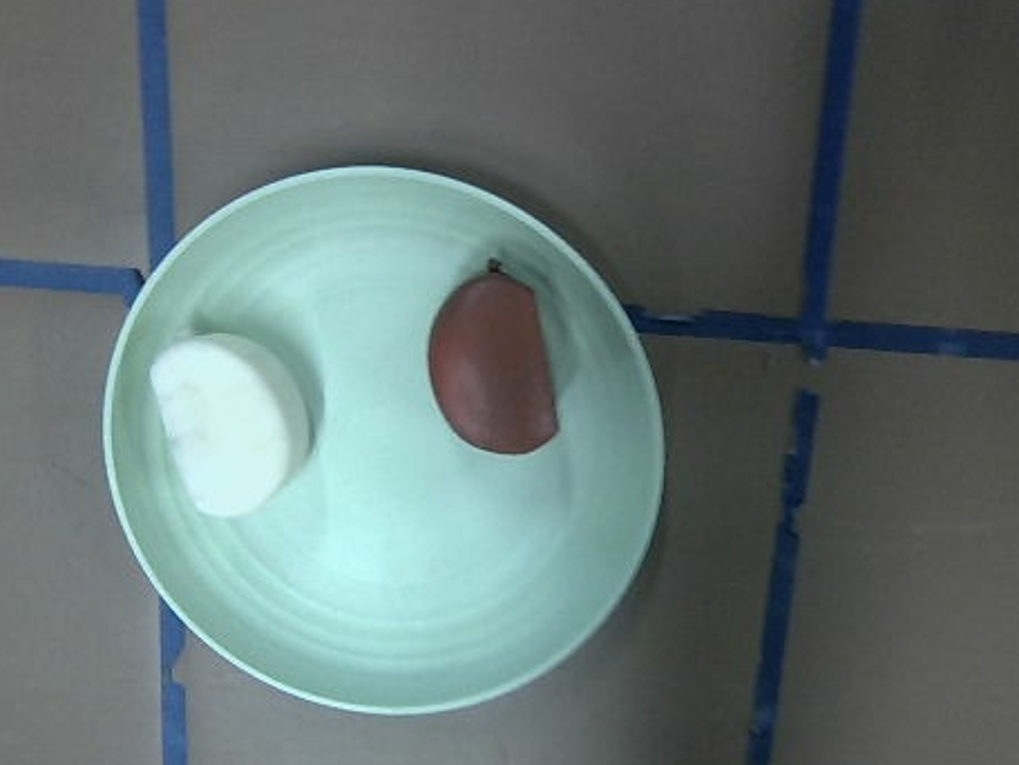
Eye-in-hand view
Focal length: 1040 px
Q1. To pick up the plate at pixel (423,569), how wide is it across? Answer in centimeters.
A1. Approx. 20.0 cm

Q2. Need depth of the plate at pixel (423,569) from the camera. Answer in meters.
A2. Approx. 0.406 m

